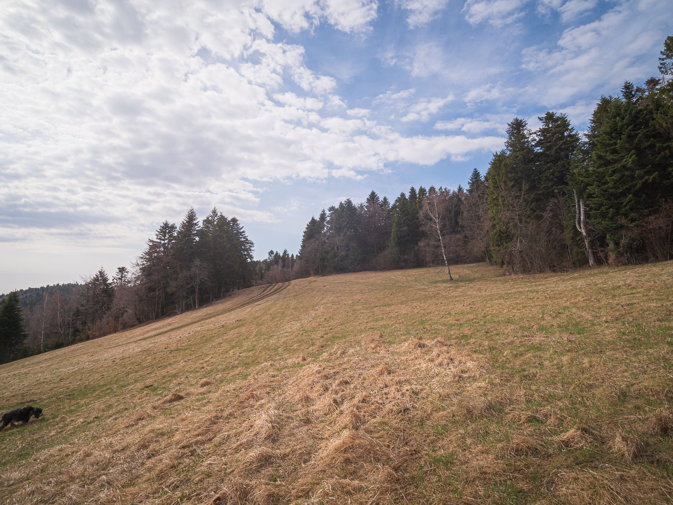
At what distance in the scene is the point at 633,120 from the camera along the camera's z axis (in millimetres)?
23238

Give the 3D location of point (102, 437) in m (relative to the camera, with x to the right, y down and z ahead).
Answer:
(-6.33, 4.99, 6.72)

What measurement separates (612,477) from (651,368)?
3.95 meters

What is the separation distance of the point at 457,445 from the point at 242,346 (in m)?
13.3

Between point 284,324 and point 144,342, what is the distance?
12676 mm

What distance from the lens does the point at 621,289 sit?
12.6 metres

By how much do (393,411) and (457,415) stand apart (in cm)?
118

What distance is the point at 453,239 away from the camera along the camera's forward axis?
5043 cm

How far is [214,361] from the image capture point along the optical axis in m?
12.8

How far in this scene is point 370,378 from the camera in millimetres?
7337

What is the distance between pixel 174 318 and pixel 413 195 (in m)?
60.3

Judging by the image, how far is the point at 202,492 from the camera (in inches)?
154

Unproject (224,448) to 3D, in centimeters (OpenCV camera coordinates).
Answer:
(-222, 384, 504)

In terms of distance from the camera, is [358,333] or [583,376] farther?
[358,333]

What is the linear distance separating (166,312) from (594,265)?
195 ft

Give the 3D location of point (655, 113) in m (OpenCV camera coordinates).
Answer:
(24.55, -10.72, 22.31)

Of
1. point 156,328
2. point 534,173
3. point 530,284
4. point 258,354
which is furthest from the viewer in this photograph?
point 534,173

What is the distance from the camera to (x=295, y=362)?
10393mm

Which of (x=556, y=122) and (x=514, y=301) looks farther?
(x=556, y=122)

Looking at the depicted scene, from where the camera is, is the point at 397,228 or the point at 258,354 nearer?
the point at 258,354

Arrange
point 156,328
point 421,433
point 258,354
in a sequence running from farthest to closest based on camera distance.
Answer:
1. point 156,328
2. point 258,354
3. point 421,433

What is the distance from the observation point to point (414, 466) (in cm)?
392

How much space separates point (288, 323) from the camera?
19385 mm
